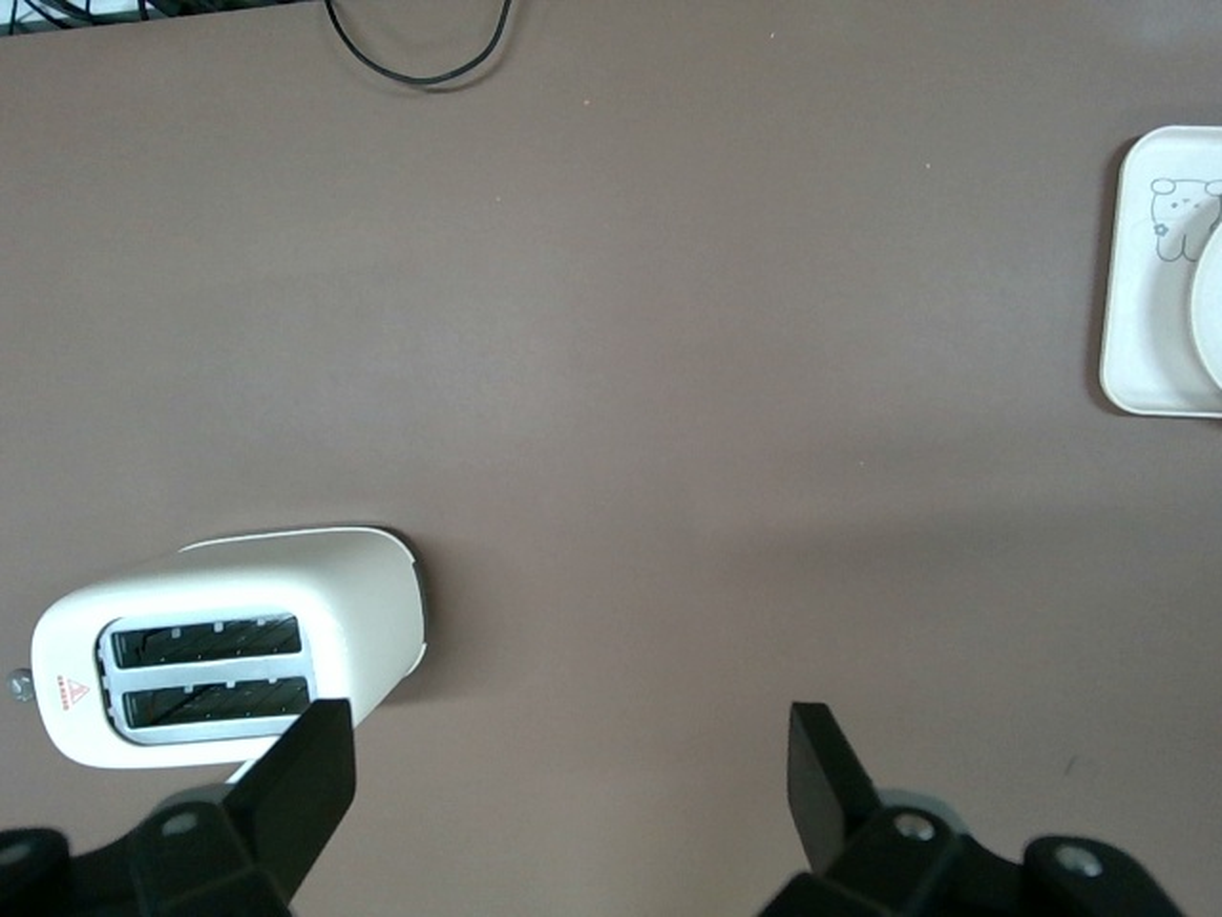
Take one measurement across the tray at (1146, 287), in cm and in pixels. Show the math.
Actual size ≈ 22.4 cm
Edge pixels: (1160, 128), (1160, 415)
Apparent size = 415 − 128 = 287 px
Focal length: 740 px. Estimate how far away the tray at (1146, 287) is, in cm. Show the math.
Distance from the camera = focal length × actual size / apparent size = 740 × 22.4 / 287 = 57.8 cm
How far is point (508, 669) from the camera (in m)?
0.64
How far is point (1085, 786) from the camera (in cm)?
62.1
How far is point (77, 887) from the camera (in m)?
0.10
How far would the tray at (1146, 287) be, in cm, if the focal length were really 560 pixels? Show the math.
Distance from the camera = focal length × actual size / apparent size = 560 × 22.4 / 287 = 43.7 cm
